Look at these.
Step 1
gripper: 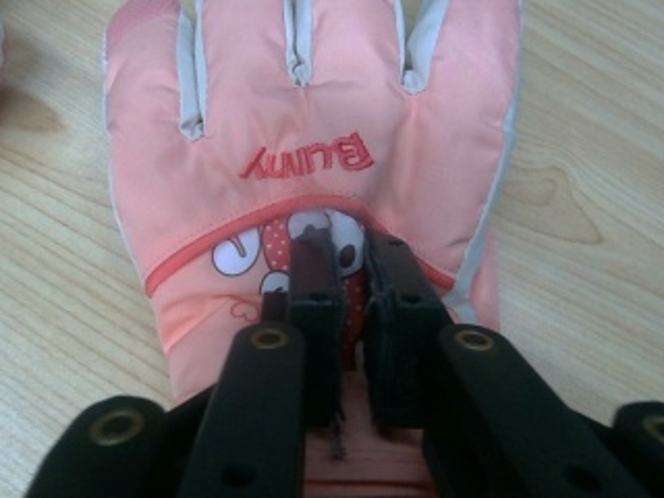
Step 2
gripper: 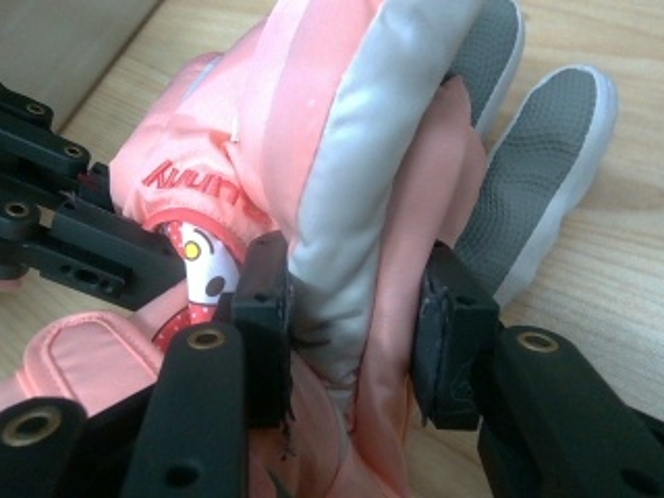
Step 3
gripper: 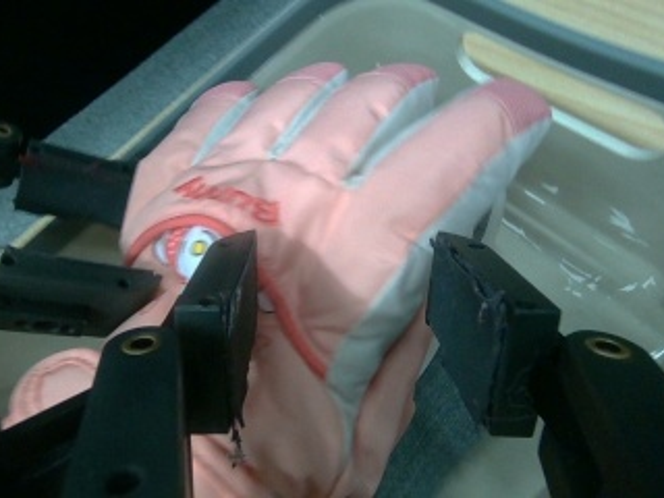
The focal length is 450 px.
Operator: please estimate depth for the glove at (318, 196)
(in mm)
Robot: 103
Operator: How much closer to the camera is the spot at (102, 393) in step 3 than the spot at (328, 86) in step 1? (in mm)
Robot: 47
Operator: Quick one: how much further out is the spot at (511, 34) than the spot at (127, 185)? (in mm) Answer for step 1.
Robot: 25
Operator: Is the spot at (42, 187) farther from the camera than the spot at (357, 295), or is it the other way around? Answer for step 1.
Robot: spot at (42, 187)
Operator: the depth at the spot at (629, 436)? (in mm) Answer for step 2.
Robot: 53
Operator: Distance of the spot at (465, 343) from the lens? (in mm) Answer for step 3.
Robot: 83
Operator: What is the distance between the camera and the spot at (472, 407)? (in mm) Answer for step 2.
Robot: 81
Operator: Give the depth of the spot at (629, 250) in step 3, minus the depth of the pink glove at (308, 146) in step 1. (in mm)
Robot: 98
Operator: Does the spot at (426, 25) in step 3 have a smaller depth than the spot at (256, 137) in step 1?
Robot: no
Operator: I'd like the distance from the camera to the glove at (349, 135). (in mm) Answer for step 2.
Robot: 69
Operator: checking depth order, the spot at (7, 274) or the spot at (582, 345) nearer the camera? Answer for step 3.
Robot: spot at (582, 345)
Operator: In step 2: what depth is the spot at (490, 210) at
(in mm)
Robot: 110
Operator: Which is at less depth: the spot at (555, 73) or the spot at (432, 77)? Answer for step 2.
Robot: spot at (432, 77)
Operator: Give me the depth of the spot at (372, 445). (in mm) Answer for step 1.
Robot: 82
